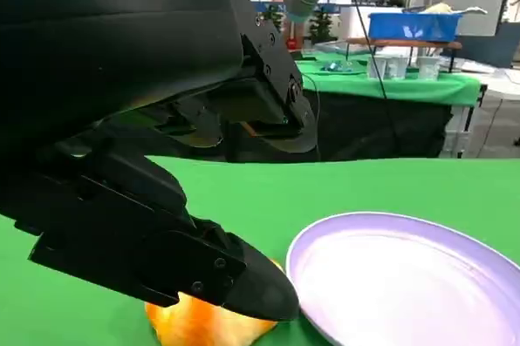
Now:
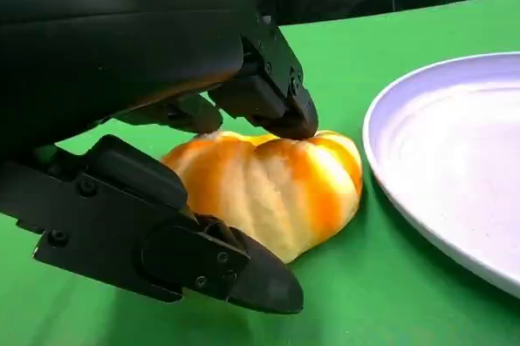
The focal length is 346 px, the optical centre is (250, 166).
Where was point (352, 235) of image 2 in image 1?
[278, 331]
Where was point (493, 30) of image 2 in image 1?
[375, 187]
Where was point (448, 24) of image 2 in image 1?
[348, 178]
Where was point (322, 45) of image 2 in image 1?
[261, 184]
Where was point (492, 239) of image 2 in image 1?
[358, 334]
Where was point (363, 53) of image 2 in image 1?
[290, 195]
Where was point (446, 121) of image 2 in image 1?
[339, 255]
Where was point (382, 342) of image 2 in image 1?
out of view
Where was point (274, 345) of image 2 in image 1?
out of view
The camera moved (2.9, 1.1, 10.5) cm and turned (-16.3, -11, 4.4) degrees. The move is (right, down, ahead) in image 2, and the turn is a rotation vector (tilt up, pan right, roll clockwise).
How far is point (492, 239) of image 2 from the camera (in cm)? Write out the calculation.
In image 1: (358, 334)
Lens distortion: small
With the camera's turn undone = (358, 334) rotated by (16.3, 11, -4.4) degrees = (432, 222)
Shift in x = 432 - 492 = -60 px
Pixels from centre = 432 - 250 = 182 px
Depth = (focal length × move right - pixels from centre × move ahead) / shift = (346 × 2.9 - 182 × 10.5) / (-60) = (1003.4 - 1911) / (-60) = -907.6 / (-60) = 15.1 cm
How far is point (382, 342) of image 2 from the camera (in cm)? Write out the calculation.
In image 1: out of view, so can't triangulate
Depth ≈ 12.1 cm
